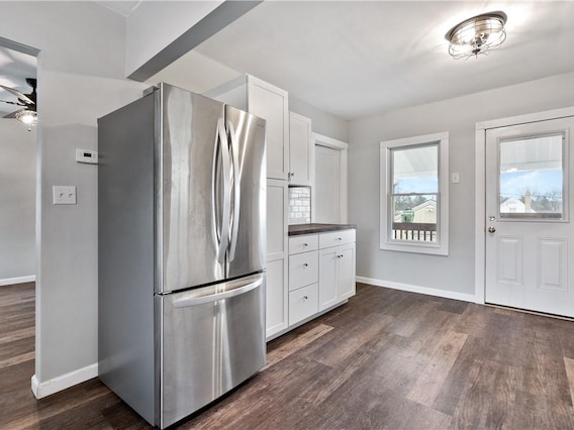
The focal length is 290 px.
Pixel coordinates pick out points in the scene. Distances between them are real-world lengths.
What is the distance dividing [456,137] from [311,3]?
8.56 ft

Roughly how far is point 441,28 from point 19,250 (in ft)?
20.3

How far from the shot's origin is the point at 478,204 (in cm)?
341

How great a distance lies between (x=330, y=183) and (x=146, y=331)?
3366 mm

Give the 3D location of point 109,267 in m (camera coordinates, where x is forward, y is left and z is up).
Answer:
(1.87, 1.15, -0.34)

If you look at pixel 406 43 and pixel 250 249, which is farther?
pixel 406 43

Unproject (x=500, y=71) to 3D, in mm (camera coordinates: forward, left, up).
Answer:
(2881, -2184, 1471)

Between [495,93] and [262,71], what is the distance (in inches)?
108

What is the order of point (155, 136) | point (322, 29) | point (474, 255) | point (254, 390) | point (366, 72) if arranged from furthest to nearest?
point (474, 255) → point (366, 72) → point (322, 29) → point (254, 390) → point (155, 136)

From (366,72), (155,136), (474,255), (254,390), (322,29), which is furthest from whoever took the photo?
(474,255)

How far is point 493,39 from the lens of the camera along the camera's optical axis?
2.31 m

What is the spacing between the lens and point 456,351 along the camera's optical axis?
2303 mm

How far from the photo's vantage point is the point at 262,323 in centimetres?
198

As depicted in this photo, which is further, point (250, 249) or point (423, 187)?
point (423, 187)

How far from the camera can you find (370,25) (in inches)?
85.6

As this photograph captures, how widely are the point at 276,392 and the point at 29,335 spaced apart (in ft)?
7.80

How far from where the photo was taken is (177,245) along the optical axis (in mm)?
1515

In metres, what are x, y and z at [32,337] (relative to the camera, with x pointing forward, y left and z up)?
(2.55, 2.23, -1.08)

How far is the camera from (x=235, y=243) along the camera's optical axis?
1.78 metres

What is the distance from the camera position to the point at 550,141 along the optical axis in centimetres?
303

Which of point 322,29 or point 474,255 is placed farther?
point 474,255

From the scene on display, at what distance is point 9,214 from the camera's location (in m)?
4.45

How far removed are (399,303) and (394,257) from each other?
79 centimetres
